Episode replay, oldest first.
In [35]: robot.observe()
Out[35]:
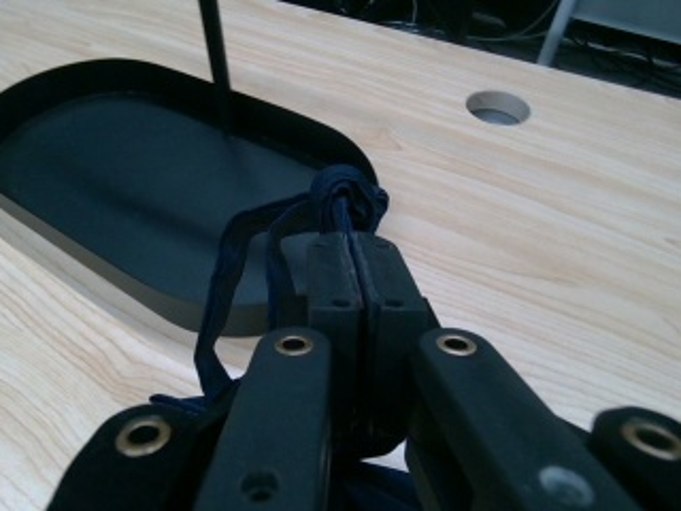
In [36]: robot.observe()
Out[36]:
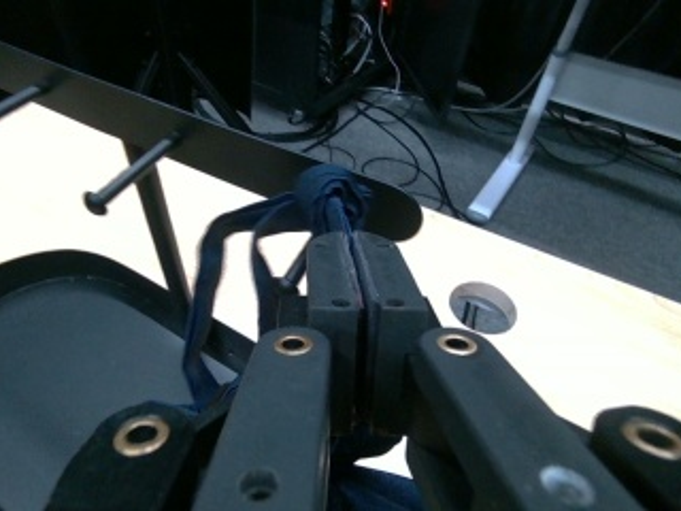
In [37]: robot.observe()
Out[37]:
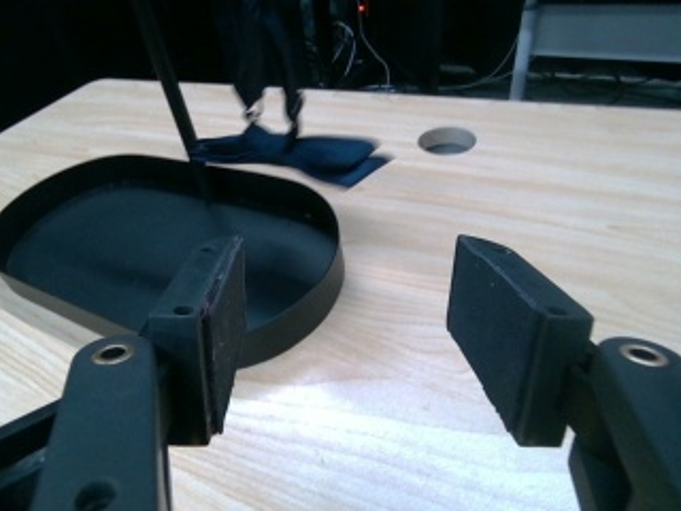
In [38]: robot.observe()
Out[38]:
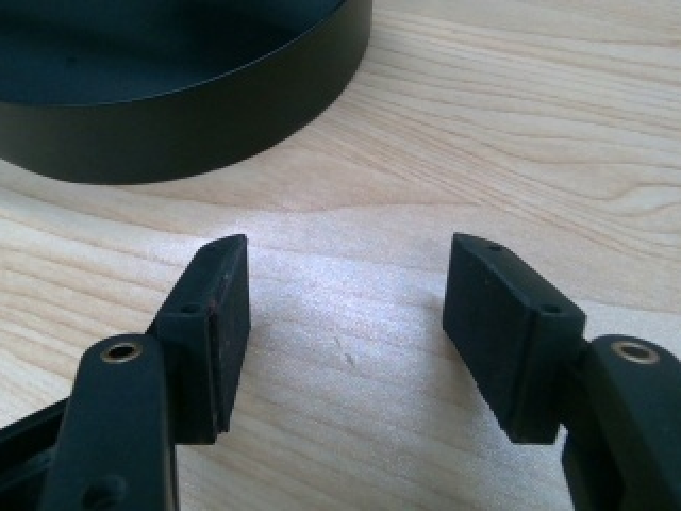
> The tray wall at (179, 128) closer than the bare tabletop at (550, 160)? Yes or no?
yes
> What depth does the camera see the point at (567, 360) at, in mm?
Close to 70 millimetres.
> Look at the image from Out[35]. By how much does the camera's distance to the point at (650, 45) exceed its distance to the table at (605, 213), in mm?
1398 millimetres, approximately.
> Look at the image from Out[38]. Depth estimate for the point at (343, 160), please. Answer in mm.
135 millimetres from the camera.
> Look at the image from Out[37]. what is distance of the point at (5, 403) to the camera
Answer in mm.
Around 258 millimetres.
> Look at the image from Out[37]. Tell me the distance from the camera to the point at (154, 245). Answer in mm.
348 millimetres from the camera.
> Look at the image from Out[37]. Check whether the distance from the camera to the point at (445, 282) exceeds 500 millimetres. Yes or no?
no
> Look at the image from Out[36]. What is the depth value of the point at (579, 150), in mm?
It's about 1711 millimetres away.
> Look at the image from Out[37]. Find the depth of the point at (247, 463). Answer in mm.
About 219 millimetres from the camera.
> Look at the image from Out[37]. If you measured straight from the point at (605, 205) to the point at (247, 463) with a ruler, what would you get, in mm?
Somewhere around 283 millimetres.
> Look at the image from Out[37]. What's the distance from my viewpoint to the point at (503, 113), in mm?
It's about 437 millimetres away.
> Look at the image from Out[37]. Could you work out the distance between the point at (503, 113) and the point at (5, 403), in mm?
roughly 447 millimetres
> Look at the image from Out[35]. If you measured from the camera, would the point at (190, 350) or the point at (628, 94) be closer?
That would be the point at (190, 350).
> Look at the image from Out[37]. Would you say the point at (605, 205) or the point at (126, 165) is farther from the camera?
That's the point at (126, 165).
